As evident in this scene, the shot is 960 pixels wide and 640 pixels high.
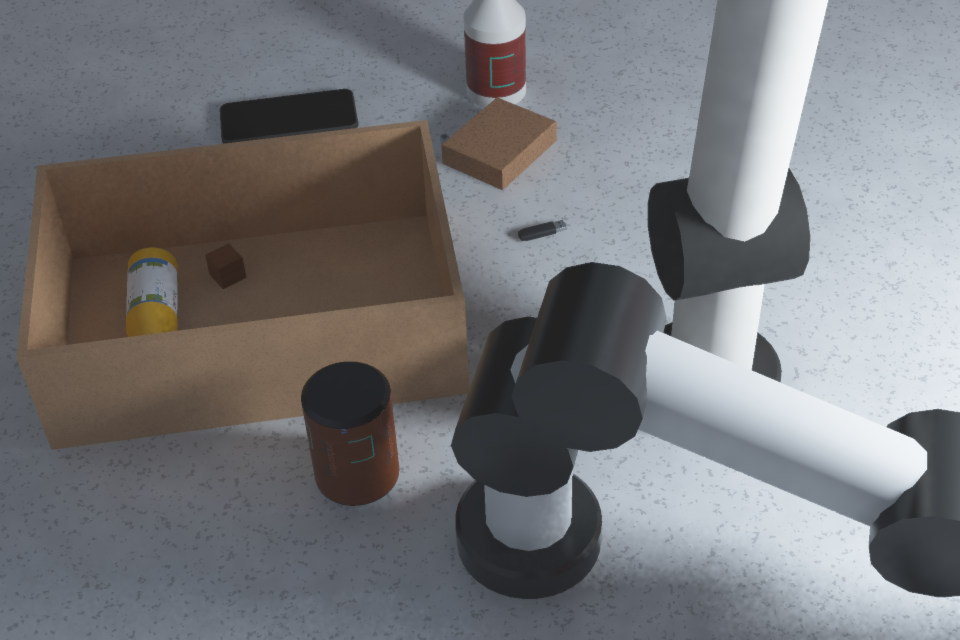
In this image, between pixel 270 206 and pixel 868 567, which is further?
pixel 270 206

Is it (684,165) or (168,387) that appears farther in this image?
(684,165)

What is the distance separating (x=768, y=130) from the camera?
1030 mm

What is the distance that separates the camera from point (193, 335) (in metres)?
1.209

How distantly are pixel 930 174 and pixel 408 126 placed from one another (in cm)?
56.0

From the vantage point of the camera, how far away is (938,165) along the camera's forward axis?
152.4 cm

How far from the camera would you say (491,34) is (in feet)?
5.081

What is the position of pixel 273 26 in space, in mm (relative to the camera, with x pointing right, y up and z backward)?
(-253, 360, -1751)

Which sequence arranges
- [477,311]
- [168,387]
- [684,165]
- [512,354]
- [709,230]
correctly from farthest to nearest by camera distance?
[684,165] > [477,311] > [168,387] > [709,230] > [512,354]

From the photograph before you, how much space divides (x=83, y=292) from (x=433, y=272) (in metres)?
0.349

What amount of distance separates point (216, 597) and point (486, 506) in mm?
234

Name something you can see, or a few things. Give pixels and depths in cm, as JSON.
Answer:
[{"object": "cube", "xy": [225, 266], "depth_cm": 140.2}, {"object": "box", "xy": [499, 143], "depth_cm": 152.9}]

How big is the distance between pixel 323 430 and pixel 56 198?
43.1cm

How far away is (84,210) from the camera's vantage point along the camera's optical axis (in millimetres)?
1415

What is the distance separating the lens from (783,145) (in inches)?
41.39

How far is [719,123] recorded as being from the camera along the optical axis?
1.041m

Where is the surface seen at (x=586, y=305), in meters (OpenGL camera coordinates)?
(0.074, 0.010, -0.991)

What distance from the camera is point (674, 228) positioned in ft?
3.711
